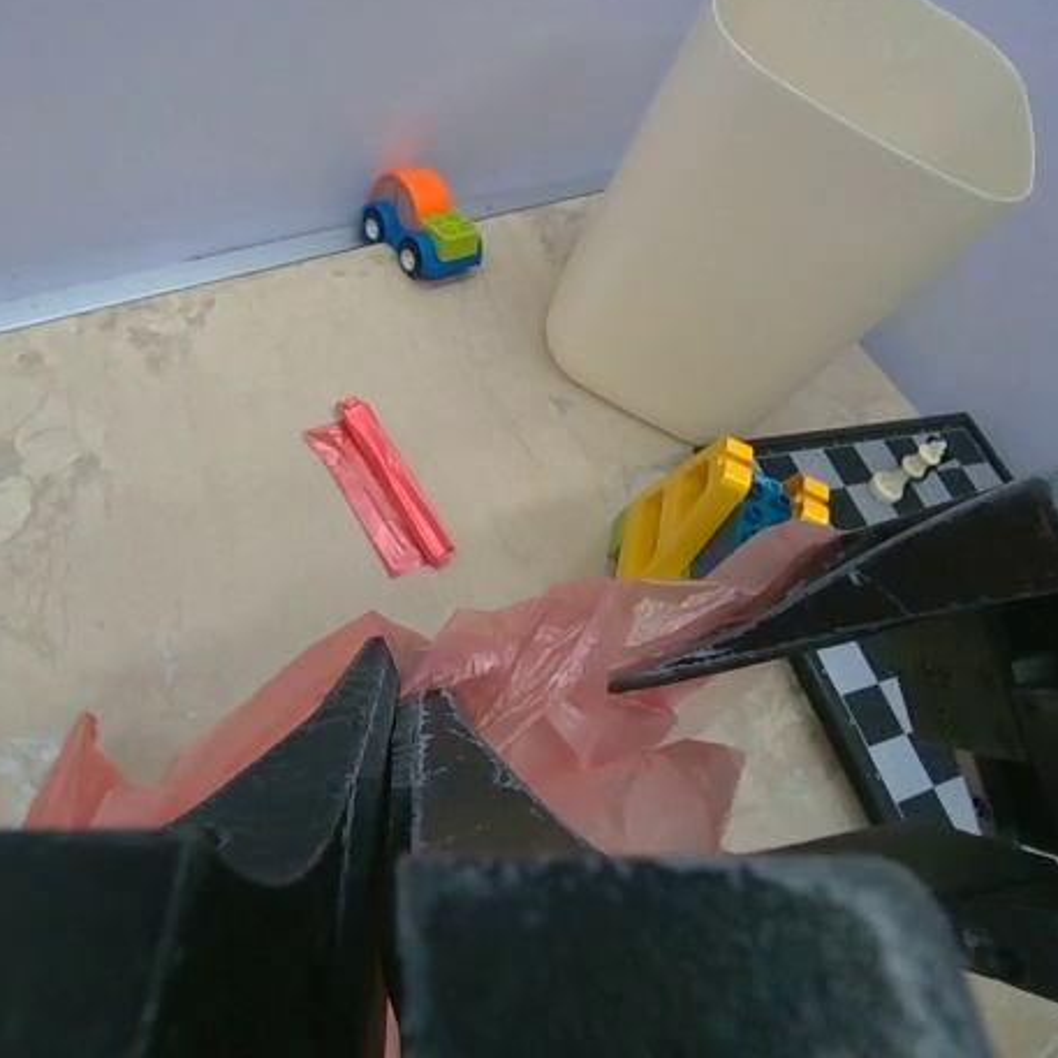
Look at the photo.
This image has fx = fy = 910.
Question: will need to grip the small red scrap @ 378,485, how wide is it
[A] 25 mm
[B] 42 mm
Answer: B

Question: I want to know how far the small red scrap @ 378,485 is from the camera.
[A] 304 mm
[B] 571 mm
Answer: B

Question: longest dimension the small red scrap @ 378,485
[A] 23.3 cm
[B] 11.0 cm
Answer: B

